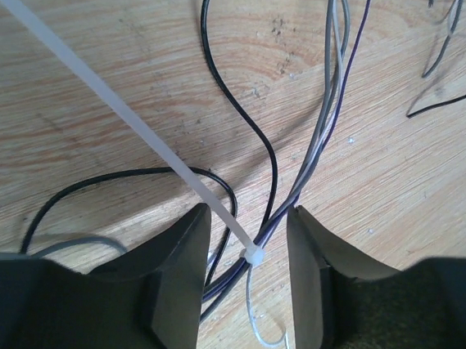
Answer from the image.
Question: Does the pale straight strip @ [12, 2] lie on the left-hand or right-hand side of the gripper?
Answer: left

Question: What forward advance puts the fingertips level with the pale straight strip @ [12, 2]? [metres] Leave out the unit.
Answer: 0.035

